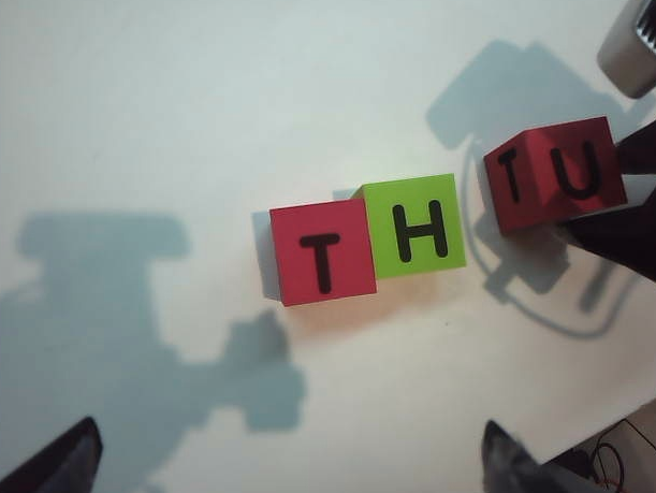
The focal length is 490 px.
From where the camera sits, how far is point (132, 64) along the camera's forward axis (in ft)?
0.97

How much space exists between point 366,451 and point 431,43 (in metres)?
0.26

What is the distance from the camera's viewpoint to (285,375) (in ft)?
0.97

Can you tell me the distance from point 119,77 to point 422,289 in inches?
8.85

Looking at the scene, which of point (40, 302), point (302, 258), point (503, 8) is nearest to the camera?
point (302, 258)

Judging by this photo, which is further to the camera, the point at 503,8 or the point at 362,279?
the point at 503,8

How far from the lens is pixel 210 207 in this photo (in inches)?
11.67

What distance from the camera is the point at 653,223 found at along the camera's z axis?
0.21 metres

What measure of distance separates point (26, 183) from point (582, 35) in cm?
36.5

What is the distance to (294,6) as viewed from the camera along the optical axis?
309 millimetres

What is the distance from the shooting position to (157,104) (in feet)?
0.97

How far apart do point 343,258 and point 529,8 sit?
0.22 metres

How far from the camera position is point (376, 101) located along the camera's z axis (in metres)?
0.31

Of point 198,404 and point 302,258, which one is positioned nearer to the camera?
point 302,258

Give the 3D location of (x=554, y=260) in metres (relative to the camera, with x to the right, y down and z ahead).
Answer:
(0.147, 0.009, 0.316)

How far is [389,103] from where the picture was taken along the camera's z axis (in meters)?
0.31

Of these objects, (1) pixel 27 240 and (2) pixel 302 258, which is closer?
(2) pixel 302 258

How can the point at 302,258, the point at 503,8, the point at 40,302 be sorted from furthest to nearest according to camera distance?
1. the point at 503,8
2. the point at 40,302
3. the point at 302,258

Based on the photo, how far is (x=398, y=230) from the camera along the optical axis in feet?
0.84

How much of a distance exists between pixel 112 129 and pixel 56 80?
0.142 feet

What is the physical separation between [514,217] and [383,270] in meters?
0.09

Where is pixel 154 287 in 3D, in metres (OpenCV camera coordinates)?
(-0.103, 0.024, 0.290)

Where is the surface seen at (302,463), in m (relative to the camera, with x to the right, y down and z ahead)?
(-0.015, 0.129, 0.293)
